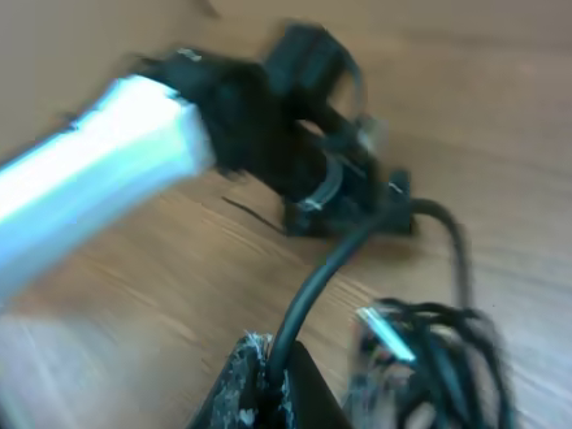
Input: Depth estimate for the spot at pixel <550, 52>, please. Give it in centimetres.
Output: Maybe 52.8 cm.
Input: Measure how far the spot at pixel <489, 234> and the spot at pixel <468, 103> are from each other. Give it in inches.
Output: Roughly 7.4 in.
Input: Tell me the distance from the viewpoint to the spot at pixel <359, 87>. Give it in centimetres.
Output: Approximately 64.5 cm.
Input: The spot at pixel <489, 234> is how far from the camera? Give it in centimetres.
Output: 46.8 cm, roughly.
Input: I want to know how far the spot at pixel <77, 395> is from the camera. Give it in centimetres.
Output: About 64.3 cm from the camera.
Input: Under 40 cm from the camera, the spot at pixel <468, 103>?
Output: No
